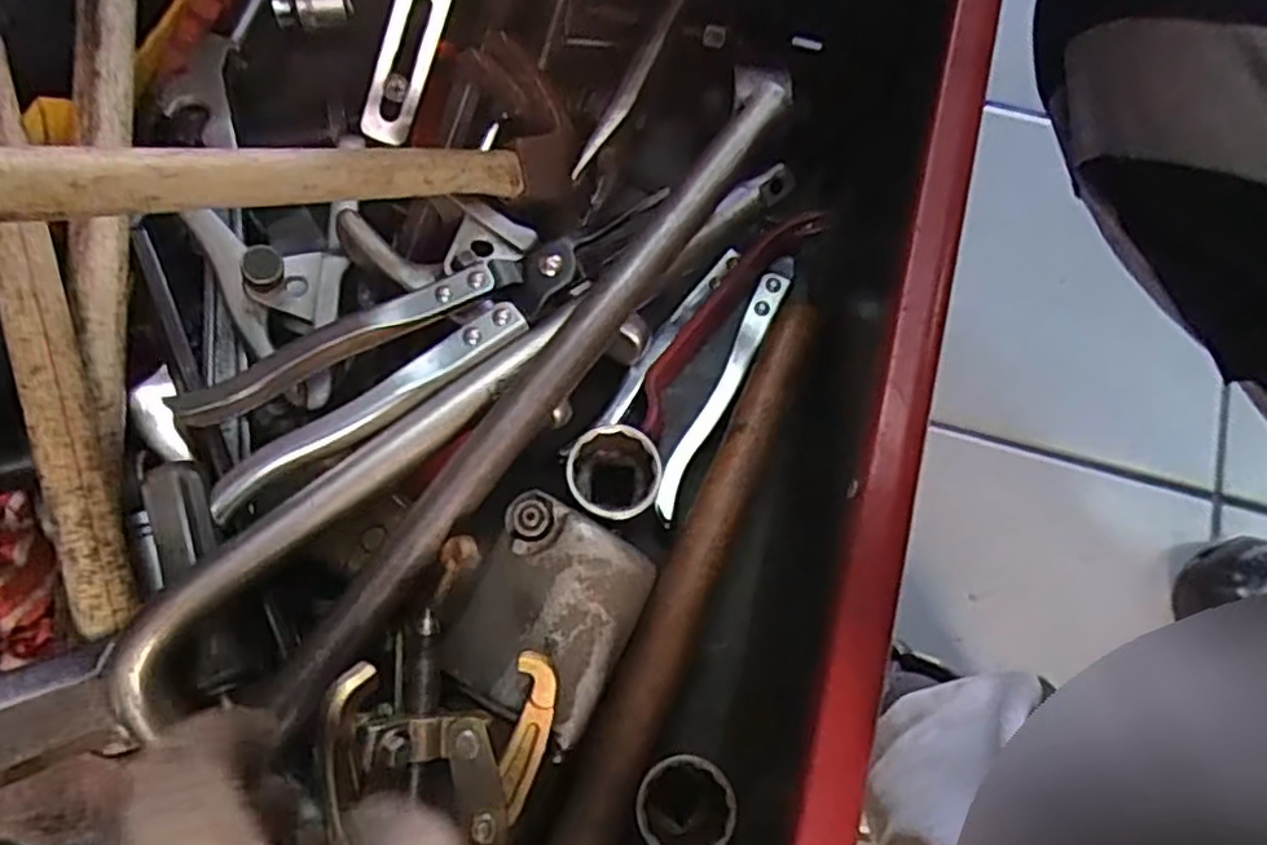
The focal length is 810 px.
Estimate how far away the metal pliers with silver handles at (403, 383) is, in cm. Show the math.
Edges: (213, 519), (633, 234)
Physical span ~ 23.1 cm
Apparent span = sqrt((633 - 213)**2 + (519 - 234)**2) = 508 px
Depth = focal length * physical span / apparent span = 810 * 23.1 / 508 = 36.8 cm
